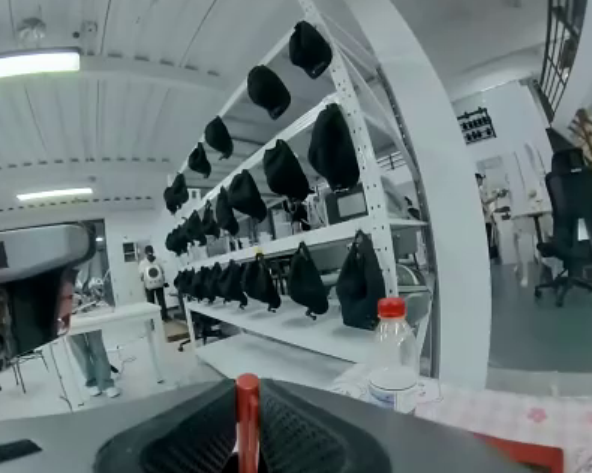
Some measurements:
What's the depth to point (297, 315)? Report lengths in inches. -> Approx. 47.9 in.
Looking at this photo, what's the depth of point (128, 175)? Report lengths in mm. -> Approx. 3282 mm.
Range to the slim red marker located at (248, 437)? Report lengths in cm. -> Approx. 8.5 cm.
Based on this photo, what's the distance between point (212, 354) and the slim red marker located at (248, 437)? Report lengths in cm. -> Approx. 221.6 cm.
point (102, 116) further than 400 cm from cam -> Nope.
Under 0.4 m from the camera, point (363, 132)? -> Nope.
